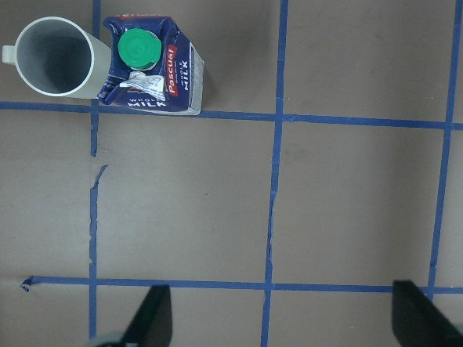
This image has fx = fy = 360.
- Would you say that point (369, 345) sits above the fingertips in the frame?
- No
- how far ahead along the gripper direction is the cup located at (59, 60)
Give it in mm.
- Approx. 322 millimeters
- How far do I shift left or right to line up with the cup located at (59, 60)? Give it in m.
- 0.259 meters to the left
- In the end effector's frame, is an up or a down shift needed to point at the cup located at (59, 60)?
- Up
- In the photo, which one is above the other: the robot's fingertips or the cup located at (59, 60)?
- The cup located at (59, 60)
